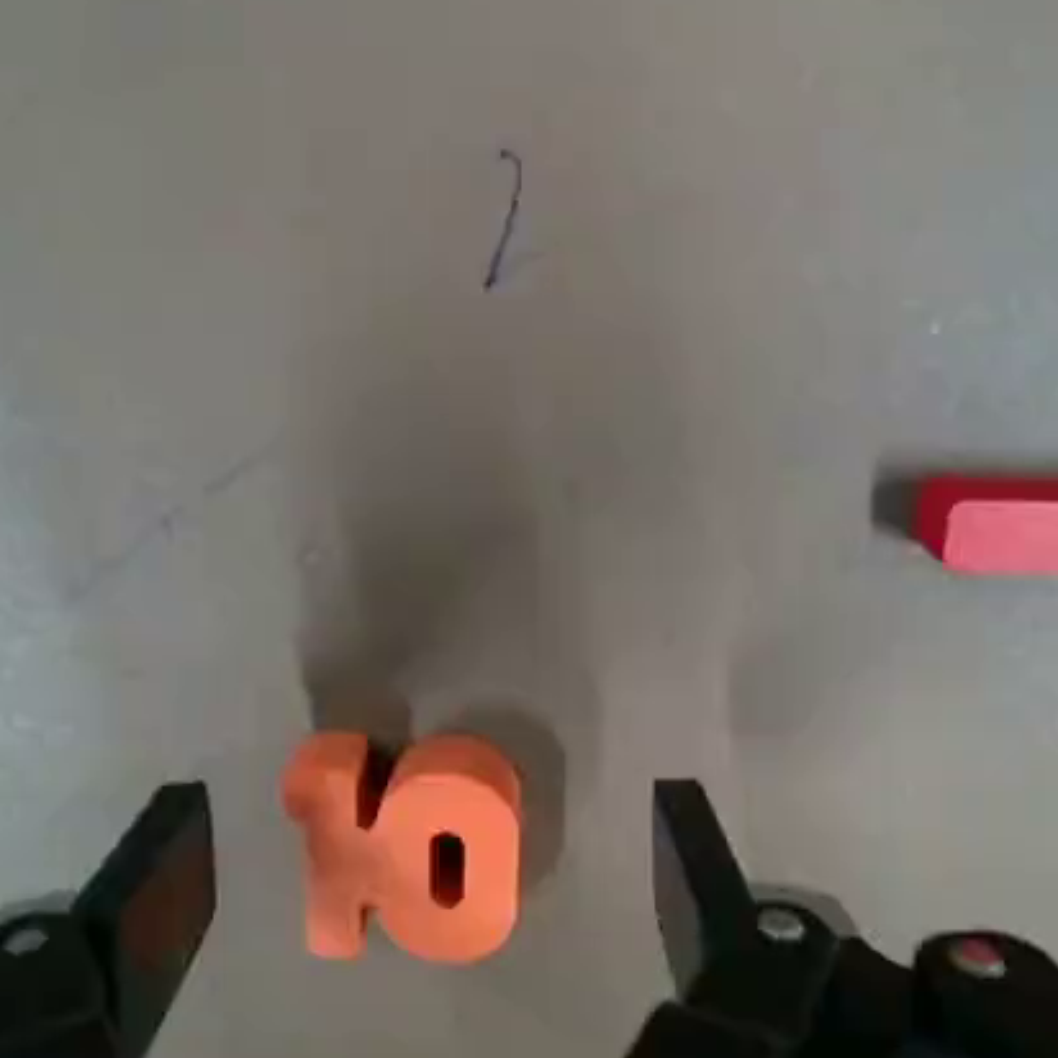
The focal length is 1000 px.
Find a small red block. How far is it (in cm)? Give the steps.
Pixel: (989, 527)
Endpoints: (1040, 573), (1042, 478)
Size in the image = sqrt((1042 - 1040)^2 + (573 - 478)^2) = 95 px
Physical size ≈ 1.5 cm
Depth = focal length * physical size / size in the image = 1000 * 1.5 / 95 = 15.8 cm
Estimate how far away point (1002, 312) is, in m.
0.150
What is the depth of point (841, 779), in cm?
17.0
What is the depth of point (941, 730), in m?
0.167
